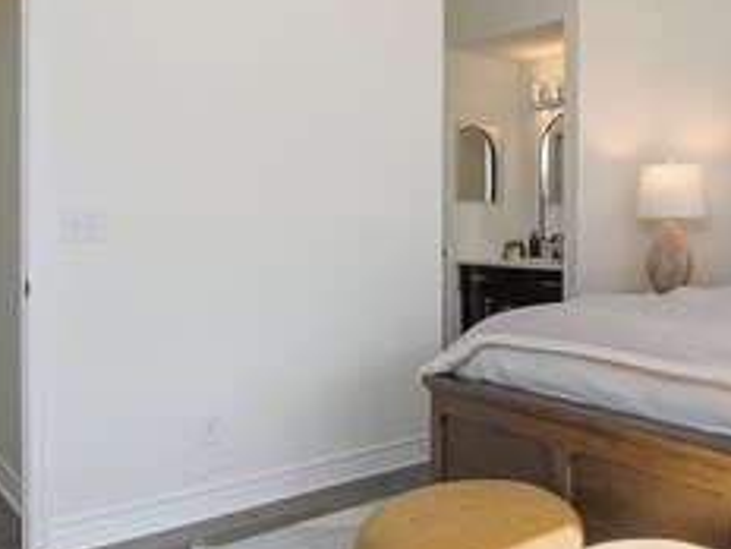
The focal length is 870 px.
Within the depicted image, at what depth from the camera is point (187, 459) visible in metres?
3.58

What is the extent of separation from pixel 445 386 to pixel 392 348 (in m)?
1.18

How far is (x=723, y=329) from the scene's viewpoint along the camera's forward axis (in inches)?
88.1

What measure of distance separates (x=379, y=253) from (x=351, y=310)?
0.94ft

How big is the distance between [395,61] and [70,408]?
191 cm

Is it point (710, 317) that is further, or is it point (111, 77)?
point (111, 77)

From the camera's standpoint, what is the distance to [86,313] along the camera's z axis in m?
3.37

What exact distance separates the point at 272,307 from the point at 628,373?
180 cm

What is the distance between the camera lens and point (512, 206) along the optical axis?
5990 mm

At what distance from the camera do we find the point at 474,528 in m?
2.13

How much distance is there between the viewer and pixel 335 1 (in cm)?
380

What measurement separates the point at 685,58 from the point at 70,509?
371 centimetres

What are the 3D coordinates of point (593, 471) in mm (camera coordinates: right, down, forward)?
(645, 551, 2374)

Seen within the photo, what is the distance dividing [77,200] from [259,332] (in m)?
0.85

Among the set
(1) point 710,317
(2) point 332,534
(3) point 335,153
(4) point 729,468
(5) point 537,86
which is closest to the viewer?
(4) point 729,468

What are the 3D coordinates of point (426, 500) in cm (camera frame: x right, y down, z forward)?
(18, 58, 232)

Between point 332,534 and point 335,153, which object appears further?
point 335,153

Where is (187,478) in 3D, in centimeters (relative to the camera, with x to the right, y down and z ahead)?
(-61, 76, 359)

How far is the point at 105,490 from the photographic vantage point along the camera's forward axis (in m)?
3.44

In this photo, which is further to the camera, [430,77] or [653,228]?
[653,228]

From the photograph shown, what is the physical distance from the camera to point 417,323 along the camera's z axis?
13.6 feet

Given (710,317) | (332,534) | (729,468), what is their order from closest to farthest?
(729,468) < (710,317) < (332,534)

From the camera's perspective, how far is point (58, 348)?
333 centimetres
